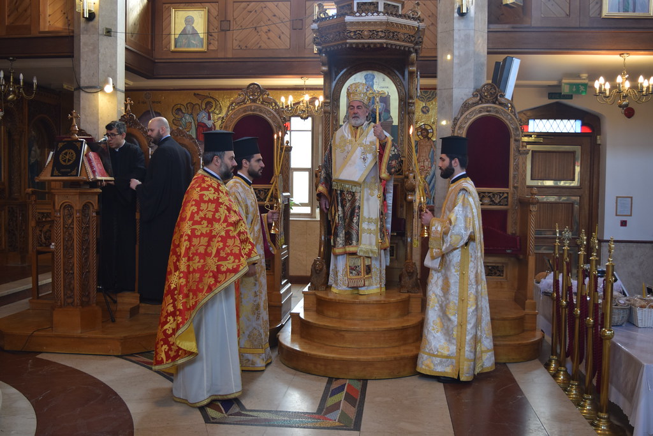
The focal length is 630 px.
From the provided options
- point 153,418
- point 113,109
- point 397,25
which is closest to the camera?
point 153,418

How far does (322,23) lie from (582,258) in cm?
328

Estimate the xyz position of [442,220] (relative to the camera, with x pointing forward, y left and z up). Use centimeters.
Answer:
(505, -93, -2)

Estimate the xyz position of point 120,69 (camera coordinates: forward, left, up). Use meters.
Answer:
(8.85, 2.92, 2.10)

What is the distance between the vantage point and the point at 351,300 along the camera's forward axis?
5621 millimetres

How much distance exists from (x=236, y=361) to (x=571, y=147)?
9.24 m

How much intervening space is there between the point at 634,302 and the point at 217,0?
26.8 feet

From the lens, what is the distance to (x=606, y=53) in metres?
9.24

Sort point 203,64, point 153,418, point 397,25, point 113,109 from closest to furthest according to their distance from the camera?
point 153,418
point 397,25
point 113,109
point 203,64

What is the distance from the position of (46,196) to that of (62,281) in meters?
8.25

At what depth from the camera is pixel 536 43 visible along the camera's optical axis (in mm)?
9180

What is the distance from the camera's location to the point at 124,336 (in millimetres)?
5645

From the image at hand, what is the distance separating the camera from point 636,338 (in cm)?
478

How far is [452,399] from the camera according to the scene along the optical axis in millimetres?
4688

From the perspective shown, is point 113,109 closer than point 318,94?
Yes

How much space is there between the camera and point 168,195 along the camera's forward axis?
6371 mm

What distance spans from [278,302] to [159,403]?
2.26 meters

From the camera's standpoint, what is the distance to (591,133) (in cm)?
1164

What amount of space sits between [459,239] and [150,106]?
8.25 m

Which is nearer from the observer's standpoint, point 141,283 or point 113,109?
point 141,283

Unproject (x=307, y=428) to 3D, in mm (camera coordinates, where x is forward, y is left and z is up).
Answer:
(4102, 123, -1377)

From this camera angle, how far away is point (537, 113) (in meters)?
11.7
